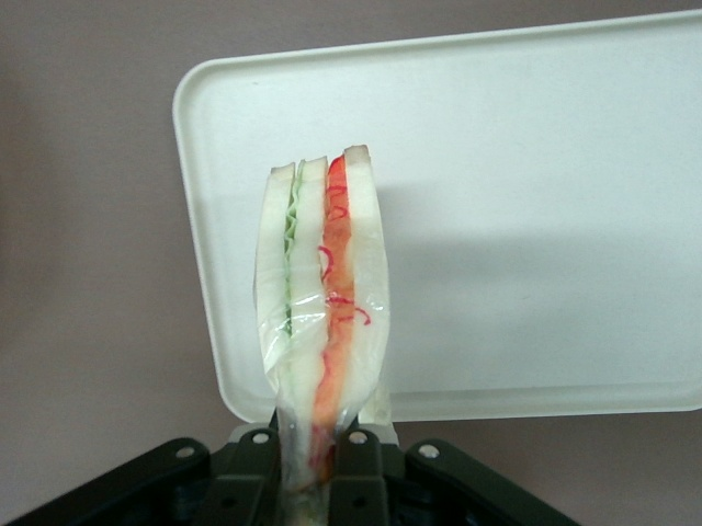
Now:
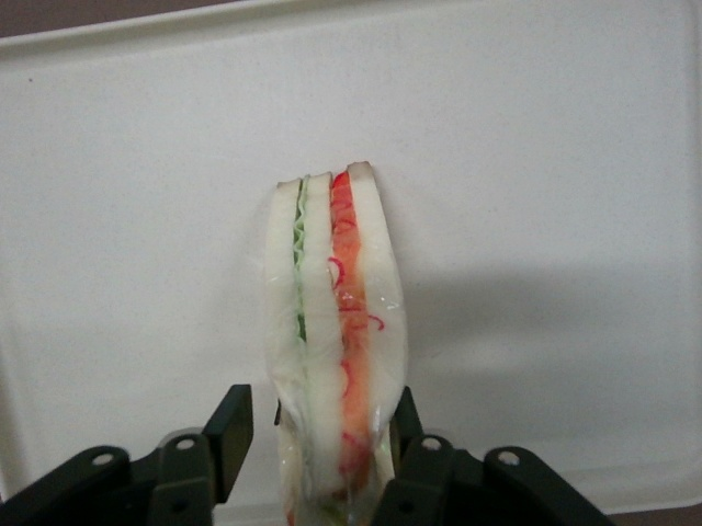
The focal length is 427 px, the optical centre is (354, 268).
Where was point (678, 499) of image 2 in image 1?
[682, 407]
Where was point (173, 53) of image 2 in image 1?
[362, 68]
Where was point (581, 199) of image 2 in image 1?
[646, 194]
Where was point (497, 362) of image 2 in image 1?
[569, 305]
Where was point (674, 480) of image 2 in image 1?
[681, 394]
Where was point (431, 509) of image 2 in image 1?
on the gripper
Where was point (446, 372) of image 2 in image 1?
[532, 310]
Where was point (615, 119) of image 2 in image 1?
[681, 137]
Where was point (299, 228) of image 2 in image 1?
moved
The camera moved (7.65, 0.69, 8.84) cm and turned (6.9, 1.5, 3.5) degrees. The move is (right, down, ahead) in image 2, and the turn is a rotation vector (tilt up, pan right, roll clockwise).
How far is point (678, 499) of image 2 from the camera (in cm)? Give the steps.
In image 1: (682, 407)
Lens distortion: small
Corrected for the turn = (682, 407) rotated by (-6.9, -1.5, -3.5) degrees = (688, 442)
Parallax in y = 442 - 499 = -57 px
Pixels from centre = 442 - 268 = 174 px
Depth = (focal length × move down - pixels from centre × move ahead) / parallax = (427 × 0.69 - 174 × 8.84) / (-57) = (294.63 - 1538.16) / (-57) = -1243.53 / (-57) = 21.8 cm
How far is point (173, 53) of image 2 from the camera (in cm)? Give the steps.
In image 1: (362, 68)
Lens distortion: small
Corrected for the turn = (362, 68) rotated by (-6.9, -1.5, -3.5) degrees = (341, 128)
Parallax in x = 341 - 173 = 168 px
Pixels from centre = 341 - 354 = -13 px
Depth = (focal length × move right - pixels from centre × move ahead) / parallax = (427 × 7.65 - (-13) × 8.84) / 168 = (3266.55 - (-114.92)) / 168 = 3381.47 / 168 = 20.1 cm
